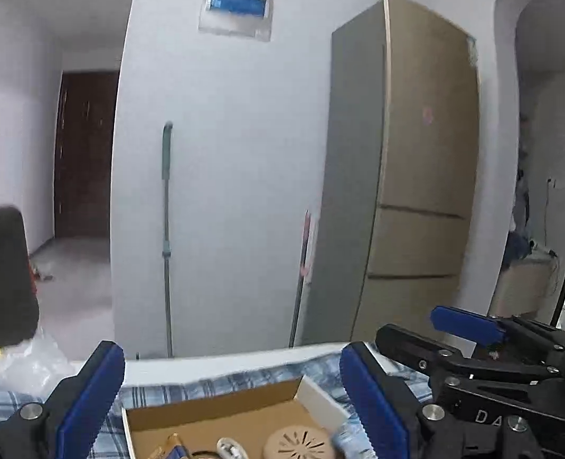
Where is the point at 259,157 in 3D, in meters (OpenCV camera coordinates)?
(-0.099, -0.319, 1.416)

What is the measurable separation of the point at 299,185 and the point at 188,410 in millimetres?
1263

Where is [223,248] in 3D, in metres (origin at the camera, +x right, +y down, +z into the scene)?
(-0.263, 0.085, 1.438)

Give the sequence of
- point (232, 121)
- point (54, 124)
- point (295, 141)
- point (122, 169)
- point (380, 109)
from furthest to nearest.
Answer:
point (54, 124)
point (295, 141)
point (232, 121)
point (122, 169)
point (380, 109)

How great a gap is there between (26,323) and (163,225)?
704 mm

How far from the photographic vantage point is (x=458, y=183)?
1.179 m

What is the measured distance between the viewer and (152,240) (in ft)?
4.351

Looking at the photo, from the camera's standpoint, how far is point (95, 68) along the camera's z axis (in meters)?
3.148

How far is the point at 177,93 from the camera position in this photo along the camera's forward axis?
4.089 feet

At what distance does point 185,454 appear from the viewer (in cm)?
21.9

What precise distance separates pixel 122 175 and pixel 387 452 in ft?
4.544

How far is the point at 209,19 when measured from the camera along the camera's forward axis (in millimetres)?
1212

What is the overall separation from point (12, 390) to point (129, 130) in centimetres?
119.6

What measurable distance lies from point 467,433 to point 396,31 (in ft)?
4.104

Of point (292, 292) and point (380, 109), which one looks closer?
point (380, 109)

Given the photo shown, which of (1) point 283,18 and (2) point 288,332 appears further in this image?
(2) point 288,332

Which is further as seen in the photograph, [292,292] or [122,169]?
[292,292]

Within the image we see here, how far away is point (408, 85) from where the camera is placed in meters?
1.024

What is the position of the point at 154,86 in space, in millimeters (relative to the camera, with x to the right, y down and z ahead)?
(-516, -622, 1209)

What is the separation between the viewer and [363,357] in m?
0.103

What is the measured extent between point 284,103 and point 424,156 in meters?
0.664

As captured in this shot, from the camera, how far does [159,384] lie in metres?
0.394

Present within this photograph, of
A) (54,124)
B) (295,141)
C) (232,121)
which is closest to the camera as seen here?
(232,121)
